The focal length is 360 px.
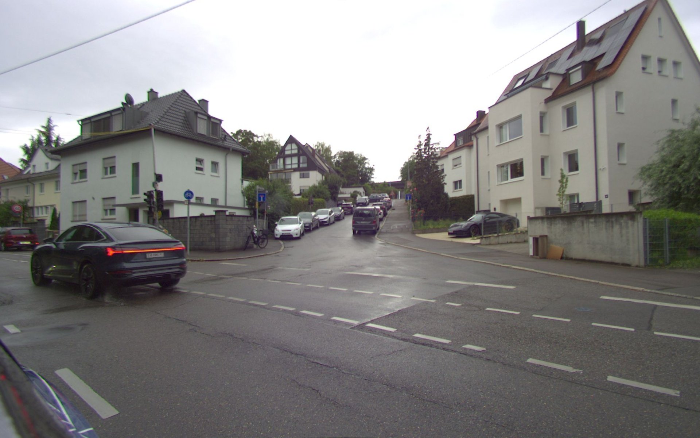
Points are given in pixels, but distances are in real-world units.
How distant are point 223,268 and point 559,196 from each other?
22.3 m

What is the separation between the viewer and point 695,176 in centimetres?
1132

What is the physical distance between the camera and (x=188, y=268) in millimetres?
7513

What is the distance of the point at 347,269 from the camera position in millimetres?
11307

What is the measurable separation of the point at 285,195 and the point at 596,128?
20.7m

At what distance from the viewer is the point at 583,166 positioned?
22834 millimetres

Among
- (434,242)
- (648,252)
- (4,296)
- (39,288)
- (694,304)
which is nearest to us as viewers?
(694,304)

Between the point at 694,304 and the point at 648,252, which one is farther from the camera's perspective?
the point at 648,252

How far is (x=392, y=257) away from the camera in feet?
47.3

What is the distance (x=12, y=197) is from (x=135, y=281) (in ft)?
185

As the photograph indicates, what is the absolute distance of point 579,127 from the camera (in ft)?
75.4

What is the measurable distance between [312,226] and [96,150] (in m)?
17.5

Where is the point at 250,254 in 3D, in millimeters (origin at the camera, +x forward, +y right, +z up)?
(16872, -4356, -1677)

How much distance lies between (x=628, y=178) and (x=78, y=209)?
3883 centimetres

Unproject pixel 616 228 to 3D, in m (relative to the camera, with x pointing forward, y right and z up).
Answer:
(10.80, 8.07, -0.30)

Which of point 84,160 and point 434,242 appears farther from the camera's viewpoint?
point 84,160

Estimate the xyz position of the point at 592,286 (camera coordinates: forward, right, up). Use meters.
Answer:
(7.58, 5.17, -1.40)

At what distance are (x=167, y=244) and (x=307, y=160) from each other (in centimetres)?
6269

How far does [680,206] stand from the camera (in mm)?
12471

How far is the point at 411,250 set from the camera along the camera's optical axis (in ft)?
57.4

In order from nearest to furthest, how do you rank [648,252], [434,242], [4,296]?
[4,296]
[648,252]
[434,242]

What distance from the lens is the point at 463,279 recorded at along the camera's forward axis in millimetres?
9008
